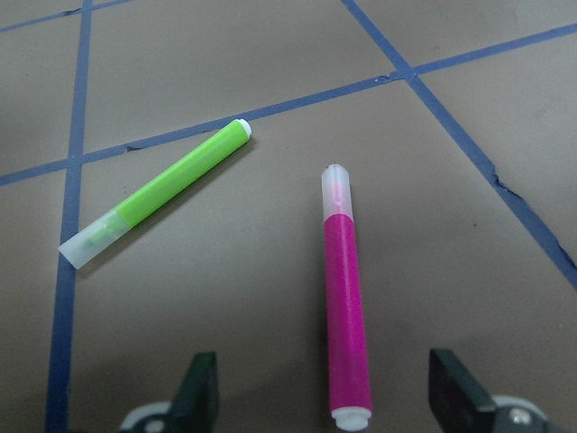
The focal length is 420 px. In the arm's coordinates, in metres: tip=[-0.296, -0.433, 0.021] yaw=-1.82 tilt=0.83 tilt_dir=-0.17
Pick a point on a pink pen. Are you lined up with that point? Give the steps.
Pink pen: pixel (349, 390)
Going straight down, the gripper lands at: (323, 387)
Error right in the picture ≈ 0.011 m
Error up in the picture ≈ -0.006 m
Picture right, in the arm's axes = (cos(yaw), sin(yaw)) = (cos(-1.82), sin(-1.82)) = (-0.247, -0.969)
Picture up, in the arm's axes = (-sin(yaw), cos(yaw)) = (0.969, -0.247)
Move = error right × picture right + error up × picture up = 0.011 × (-0.247, -0.969) + (-0.006) × (0.969, -0.247) = (-0.009, -0.009) m
Goal = tip + move = (-0.296, -0.433) + (-0.009, -0.009) = (-0.305, -0.442) m
Distance to move = √((-0.009)² + (-0.009)²) = 0.013 m
Lined up (within 0.02 m)? 0.013 < 0.02, so yes
